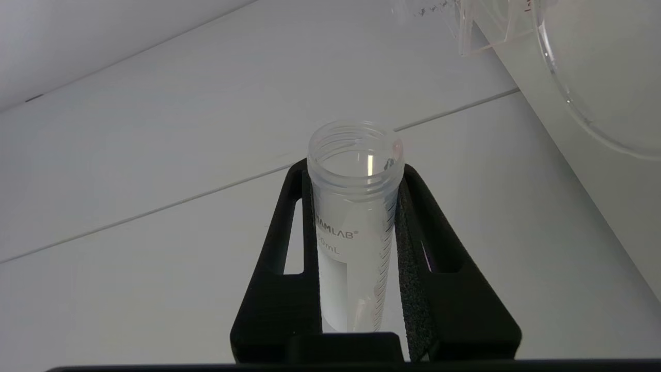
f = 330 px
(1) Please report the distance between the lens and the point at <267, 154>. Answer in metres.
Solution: roughly 0.453 m
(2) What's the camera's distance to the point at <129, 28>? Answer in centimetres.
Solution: roughly 58.9 cm
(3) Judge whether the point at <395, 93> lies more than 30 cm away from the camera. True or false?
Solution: true
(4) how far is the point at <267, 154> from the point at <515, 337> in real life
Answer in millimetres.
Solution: roughly 413 mm
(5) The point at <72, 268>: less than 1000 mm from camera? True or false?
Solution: true
